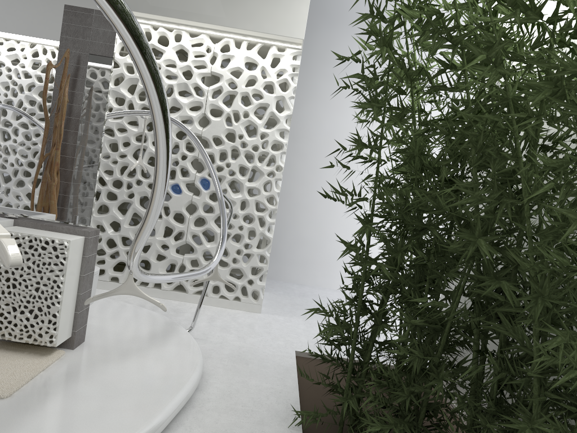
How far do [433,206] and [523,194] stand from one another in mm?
813

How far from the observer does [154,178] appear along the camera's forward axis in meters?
1.91

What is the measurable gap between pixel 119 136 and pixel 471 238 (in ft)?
15.3

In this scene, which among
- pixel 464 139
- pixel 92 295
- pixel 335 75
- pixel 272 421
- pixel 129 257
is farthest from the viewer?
pixel 335 75

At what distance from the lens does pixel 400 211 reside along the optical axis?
3.12m

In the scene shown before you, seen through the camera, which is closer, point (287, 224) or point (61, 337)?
point (61, 337)

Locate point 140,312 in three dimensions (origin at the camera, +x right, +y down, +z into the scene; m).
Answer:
(-1.39, 0.90, 4.67)

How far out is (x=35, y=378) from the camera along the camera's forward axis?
2.99 metres

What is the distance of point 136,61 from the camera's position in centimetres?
132

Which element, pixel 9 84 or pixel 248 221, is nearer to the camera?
pixel 9 84

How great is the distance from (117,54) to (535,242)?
16.9 ft

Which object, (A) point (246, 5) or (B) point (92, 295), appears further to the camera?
(A) point (246, 5)

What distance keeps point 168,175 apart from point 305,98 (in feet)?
21.1

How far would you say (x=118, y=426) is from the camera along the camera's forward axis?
8.51 ft

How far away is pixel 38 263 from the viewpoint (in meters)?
3.22

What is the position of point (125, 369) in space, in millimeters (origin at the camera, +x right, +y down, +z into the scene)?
(-1083, 1019, 3328)

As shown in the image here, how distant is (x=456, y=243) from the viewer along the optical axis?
2.27m

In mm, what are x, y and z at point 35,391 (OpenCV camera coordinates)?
(-1433, 990, 2827)

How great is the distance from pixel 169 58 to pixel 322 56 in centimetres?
305

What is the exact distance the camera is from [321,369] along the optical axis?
14.7ft

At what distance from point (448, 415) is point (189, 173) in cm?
371

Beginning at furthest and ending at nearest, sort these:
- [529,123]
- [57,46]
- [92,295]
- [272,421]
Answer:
[92,295] > [57,46] > [272,421] > [529,123]

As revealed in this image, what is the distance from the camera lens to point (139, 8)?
17.4 feet
